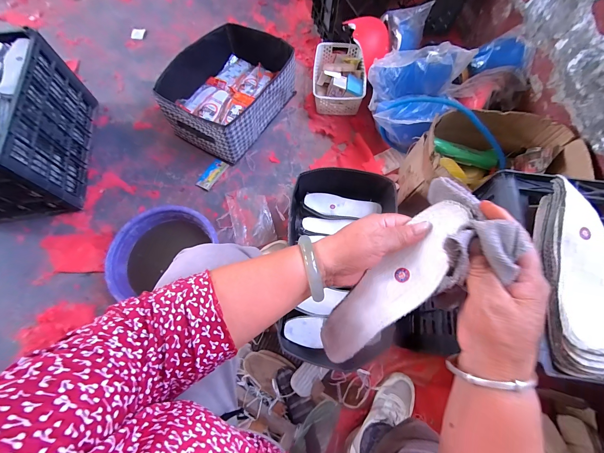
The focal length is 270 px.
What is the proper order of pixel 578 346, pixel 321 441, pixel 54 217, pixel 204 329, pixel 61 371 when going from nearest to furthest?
pixel 61 371 → pixel 204 329 → pixel 578 346 → pixel 321 441 → pixel 54 217

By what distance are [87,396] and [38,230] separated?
3.267 feet

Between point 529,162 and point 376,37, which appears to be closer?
point 529,162

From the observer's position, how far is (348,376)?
70.1 centimetres

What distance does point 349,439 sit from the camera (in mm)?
661

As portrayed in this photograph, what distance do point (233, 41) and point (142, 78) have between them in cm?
40.1

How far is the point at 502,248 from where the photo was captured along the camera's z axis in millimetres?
213

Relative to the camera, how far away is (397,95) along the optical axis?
82.7 centimetres

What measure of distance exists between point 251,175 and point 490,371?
84.6cm

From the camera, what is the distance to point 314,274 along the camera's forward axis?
0.276 meters

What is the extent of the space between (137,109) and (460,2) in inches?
57.44

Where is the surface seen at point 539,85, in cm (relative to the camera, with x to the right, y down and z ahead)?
(74.5, -44.4, 83.4)

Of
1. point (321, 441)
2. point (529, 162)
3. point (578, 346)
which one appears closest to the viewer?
point (578, 346)

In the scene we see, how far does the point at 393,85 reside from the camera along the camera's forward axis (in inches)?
31.82

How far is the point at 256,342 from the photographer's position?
28.33 inches

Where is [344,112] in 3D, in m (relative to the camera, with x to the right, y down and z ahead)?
(0.167, -0.444, 1.033)

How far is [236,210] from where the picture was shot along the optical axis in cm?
87.6

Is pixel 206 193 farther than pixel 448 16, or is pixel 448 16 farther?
pixel 448 16

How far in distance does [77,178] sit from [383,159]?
1.066 metres

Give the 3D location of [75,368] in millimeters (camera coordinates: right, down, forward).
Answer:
(-166, 104, 194)

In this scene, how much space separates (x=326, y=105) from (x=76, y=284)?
102.7cm

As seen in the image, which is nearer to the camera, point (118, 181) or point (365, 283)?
point (365, 283)

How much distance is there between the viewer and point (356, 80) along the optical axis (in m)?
1.028
